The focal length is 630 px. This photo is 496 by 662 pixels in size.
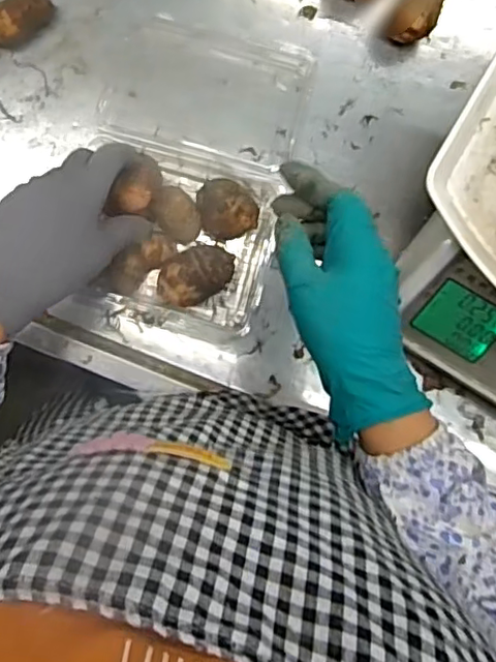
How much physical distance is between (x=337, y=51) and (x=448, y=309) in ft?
0.821

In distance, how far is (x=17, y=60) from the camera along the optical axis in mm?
525

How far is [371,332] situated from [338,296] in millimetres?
27

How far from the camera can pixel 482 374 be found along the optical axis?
54.9 centimetres

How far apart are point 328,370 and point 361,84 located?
309 mm

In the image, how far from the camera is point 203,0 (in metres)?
0.538

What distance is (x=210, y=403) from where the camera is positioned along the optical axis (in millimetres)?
442

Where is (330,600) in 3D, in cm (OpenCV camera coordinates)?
(2.8, 9.5, 26.9)

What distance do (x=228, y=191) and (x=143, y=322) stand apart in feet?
0.452

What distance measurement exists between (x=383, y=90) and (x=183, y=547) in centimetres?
45.2

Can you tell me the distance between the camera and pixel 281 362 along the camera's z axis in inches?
22.31

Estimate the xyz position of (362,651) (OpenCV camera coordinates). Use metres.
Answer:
(0.037, 0.105, 0.254)

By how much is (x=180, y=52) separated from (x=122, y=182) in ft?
0.537

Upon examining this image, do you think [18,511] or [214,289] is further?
[214,289]

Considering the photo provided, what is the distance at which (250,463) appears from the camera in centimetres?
33.9

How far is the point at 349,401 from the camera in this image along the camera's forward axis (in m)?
0.387

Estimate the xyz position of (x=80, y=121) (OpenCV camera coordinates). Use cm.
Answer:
(-15.3, -19.2, 53.6)

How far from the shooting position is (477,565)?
0.377m

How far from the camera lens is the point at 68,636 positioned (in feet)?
0.730
